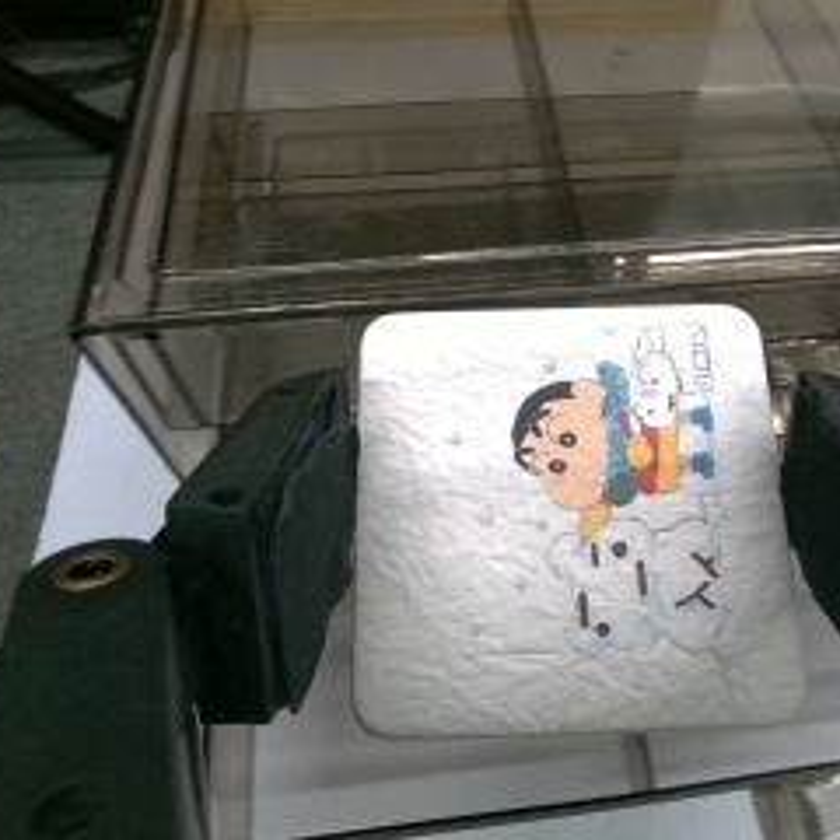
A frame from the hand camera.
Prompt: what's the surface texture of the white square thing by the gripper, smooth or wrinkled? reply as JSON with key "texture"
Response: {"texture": "wrinkled"}

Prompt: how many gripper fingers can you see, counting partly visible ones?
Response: Two gripper fingers are visible.

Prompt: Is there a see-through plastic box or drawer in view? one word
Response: Yes

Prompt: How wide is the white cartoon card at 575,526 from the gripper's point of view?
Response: 5.3cm.

